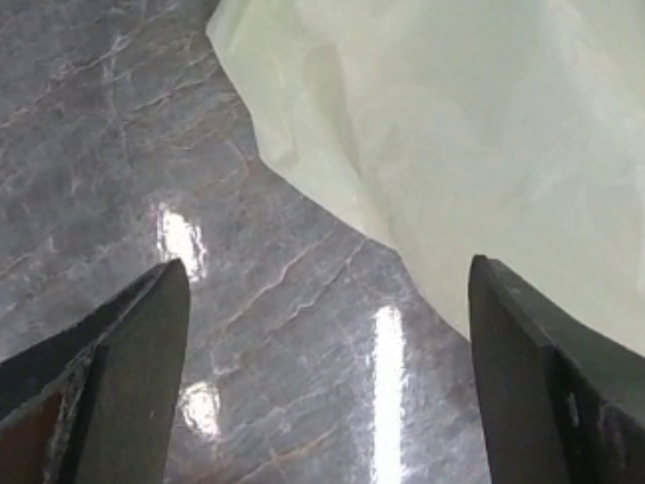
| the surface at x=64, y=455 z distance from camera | 8cm |
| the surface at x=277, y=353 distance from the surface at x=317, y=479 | 9cm |
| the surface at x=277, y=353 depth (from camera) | 34cm |
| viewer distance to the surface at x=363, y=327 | 36cm |
